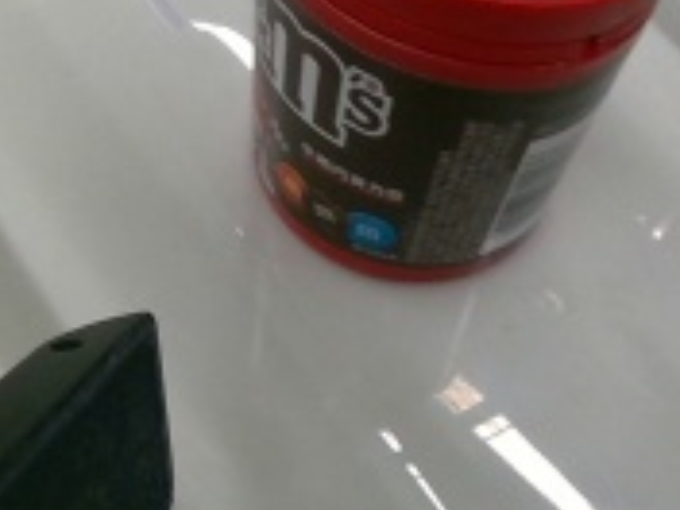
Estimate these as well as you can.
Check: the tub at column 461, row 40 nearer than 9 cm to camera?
No

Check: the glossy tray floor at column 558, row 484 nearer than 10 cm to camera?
No

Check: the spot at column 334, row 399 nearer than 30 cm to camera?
Yes

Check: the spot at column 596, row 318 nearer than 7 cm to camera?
No

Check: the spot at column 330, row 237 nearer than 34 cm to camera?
Yes

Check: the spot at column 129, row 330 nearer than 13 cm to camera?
Yes

